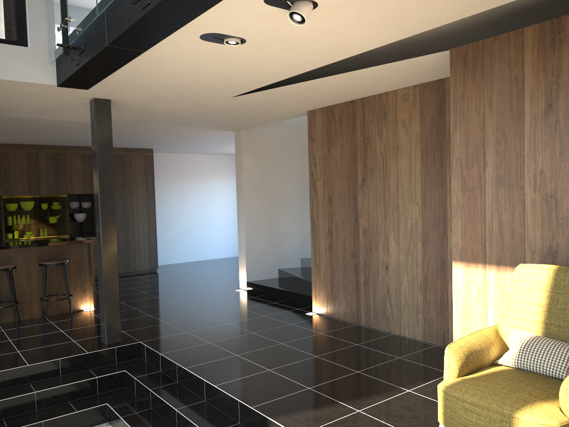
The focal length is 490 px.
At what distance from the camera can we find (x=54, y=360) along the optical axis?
4971mm

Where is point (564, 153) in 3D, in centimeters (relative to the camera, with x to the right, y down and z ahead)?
(183, -44, 322)

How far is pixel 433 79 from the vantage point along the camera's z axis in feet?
16.1

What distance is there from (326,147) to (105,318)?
3.31 metres

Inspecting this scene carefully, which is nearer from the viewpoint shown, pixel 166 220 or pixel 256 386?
pixel 256 386

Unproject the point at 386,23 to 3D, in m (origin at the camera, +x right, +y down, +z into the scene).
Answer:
(0.67, -1.29, 3.24)

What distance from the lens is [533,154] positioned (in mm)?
3387

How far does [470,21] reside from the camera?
13.7 ft

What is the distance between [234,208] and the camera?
13.1 m

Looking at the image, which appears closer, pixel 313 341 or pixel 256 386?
pixel 256 386

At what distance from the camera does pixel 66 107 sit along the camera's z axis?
579cm

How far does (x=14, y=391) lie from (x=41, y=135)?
16.0ft

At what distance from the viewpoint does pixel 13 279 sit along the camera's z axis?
6.48m

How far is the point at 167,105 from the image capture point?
19.3 feet

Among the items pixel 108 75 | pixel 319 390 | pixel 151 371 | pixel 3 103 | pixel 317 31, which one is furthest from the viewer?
pixel 3 103

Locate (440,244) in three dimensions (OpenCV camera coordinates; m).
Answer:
(1.58, 0.25, 4.97)

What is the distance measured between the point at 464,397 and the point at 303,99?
3966 millimetres

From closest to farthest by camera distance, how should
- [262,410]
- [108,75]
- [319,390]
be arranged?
[262,410] → [319,390] → [108,75]

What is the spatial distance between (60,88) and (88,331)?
292 centimetres

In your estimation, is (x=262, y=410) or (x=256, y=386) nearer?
(x=262, y=410)

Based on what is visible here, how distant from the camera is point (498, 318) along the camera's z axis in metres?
3.65

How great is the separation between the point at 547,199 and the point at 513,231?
0.33m

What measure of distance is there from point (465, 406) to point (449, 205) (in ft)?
8.55
